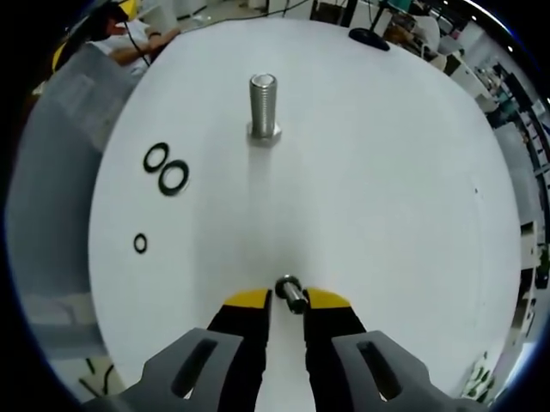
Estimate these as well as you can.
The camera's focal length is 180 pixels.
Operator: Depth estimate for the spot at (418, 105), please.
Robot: The spot at (418, 105) appears at a camera distance of 0.203 m.
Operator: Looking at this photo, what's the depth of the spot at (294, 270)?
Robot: In camera coordinates, the spot at (294, 270) has a depth of 0.134 m.
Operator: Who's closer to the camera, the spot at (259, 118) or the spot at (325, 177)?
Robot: Between the spot at (325, 177) and the spot at (259, 118), the nearer to the camera turns out to be the spot at (259, 118).
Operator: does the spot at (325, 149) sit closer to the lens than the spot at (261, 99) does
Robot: no
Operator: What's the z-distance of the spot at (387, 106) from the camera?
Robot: The spot at (387, 106) has a depth from the camera of 0.189 m.
